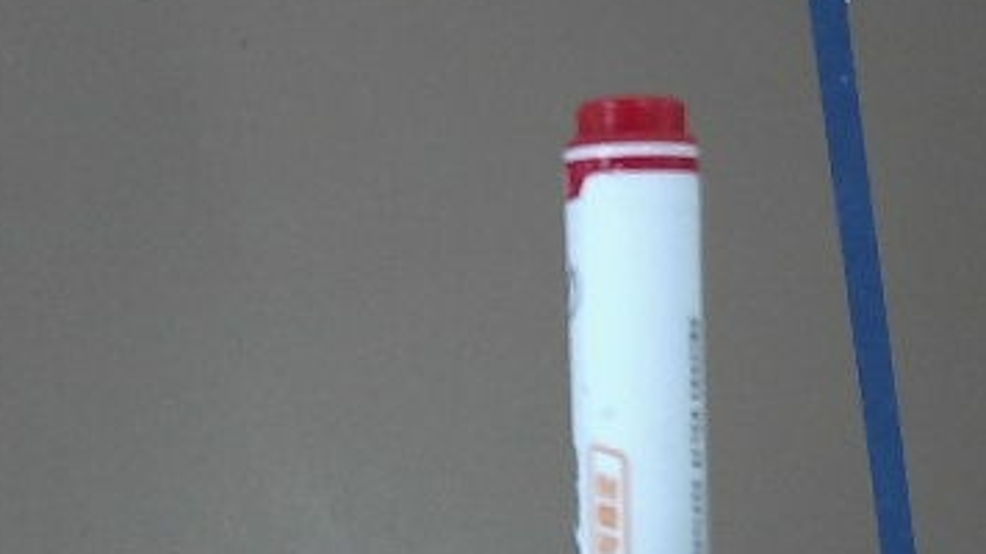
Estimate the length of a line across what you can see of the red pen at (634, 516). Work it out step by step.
Actual size ≈ 1.3 cm
Endpoints: (577, 518), (707, 515)
Apparent size = √((707 - 577)² + (518 - 515)²) = 130 px
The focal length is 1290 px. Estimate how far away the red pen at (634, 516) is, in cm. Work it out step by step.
Distance from the camera = focal length · actual size / apparent size = 1290 · 1.3 / 130 = 12.9 cm
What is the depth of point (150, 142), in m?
0.397
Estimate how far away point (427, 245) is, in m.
0.386
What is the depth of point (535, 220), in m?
0.378
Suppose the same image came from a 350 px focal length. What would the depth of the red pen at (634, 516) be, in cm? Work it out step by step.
Distance from the camera = focal length · actual size / apparent size = 350 · 1.3 / 130 = 3.5 cm
